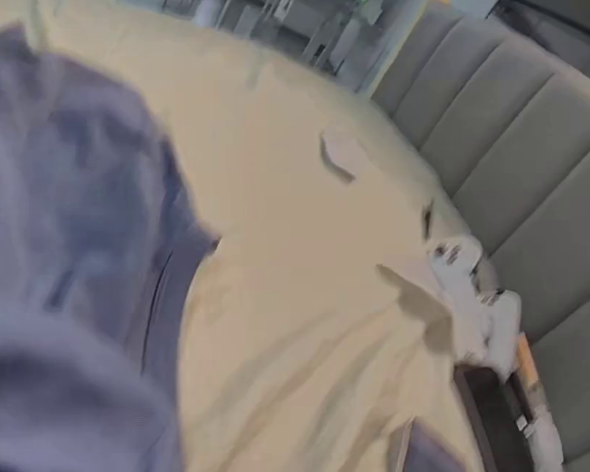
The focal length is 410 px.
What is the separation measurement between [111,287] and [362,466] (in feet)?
0.615

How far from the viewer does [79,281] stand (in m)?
0.202

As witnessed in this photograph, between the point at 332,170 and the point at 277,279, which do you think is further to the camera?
the point at 332,170

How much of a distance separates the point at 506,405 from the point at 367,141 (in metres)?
0.501

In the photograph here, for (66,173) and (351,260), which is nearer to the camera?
(66,173)

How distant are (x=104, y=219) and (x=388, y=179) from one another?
1.636ft

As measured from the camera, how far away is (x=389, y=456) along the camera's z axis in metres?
0.255

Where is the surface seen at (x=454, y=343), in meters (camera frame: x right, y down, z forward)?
(0.164, 0.094, 0.398)

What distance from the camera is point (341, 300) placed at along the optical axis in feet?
1.133

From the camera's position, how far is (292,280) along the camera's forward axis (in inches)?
12.83

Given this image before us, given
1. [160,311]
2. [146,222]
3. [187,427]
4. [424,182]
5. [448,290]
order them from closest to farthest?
[187,427], [160,311], [146,222], [448,290], [424,182]

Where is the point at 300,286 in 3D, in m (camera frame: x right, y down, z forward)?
(0.004, 0.038, 0.326)

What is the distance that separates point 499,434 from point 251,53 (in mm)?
823

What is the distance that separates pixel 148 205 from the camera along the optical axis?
271mm

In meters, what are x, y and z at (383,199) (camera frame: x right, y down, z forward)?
(0.123, -0.053, 0.581)

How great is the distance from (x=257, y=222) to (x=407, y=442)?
0.688 ft

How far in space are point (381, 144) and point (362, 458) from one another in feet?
2.142

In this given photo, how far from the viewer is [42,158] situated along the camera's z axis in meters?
0.261

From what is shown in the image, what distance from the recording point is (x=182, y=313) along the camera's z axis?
0.231m

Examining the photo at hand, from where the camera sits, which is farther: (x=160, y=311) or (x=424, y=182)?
(x=424, y=182)

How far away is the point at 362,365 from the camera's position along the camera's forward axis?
30.2 cm

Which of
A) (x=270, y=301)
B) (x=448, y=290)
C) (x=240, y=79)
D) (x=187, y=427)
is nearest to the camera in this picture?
(x=187, y=427)

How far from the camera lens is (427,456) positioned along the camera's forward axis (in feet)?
0.889
